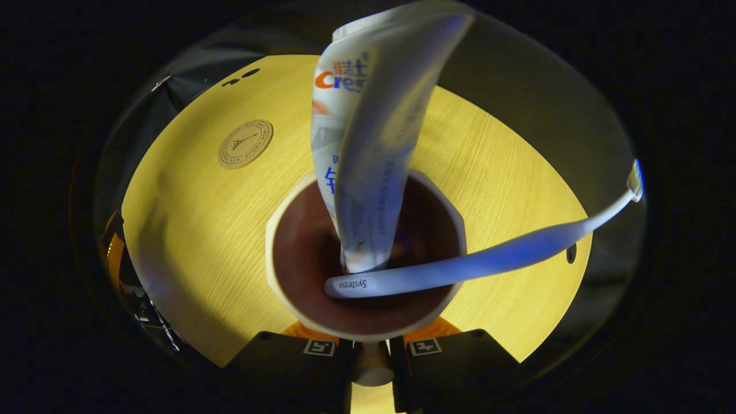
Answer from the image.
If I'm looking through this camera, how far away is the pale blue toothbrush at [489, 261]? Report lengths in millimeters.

Depth: 42 millimeters.

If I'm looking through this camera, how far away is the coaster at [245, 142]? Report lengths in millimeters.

Depth: 192 millimeters.

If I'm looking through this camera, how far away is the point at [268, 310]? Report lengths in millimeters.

Depth: 144 millimeters.

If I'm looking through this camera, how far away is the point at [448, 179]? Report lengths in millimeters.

Depth: 191 millimeters.

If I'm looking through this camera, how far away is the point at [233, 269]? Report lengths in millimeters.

Depth: 153 millimeters.

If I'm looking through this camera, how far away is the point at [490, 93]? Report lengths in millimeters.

Depth: 168 millimeters.

